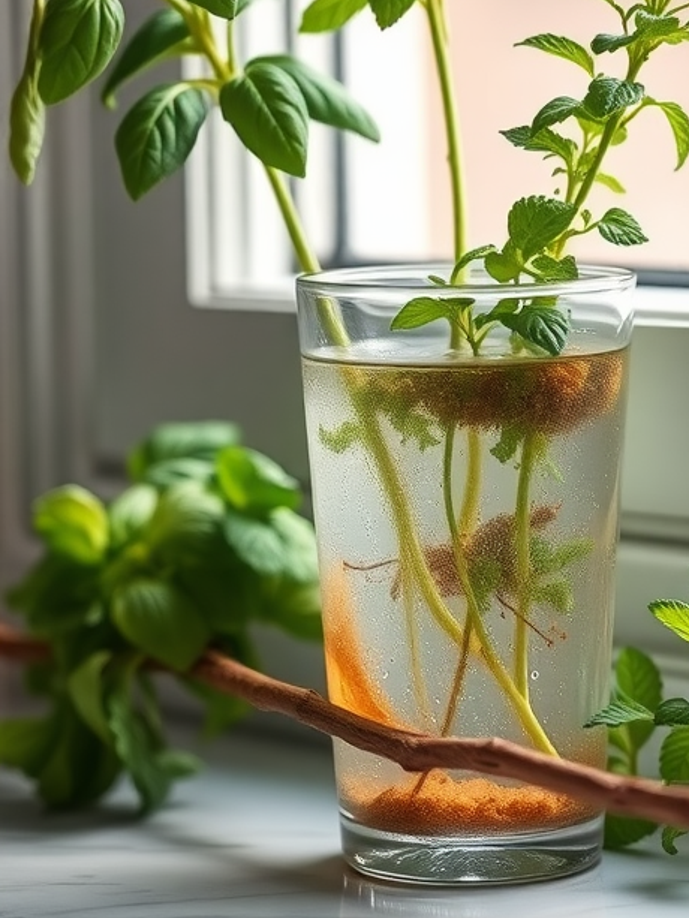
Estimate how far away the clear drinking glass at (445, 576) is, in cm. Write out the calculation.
Edge pixels: (445, 265), (445, 886)
Actual size ≈ 14.0 cm
Size in the image = 886 - 265 = 621 px
Focal length ≈ 3900 px
Distance from the camera = focal length * actual size / size in the image = 3900 * 14.0 / 621 = 87.9 cm
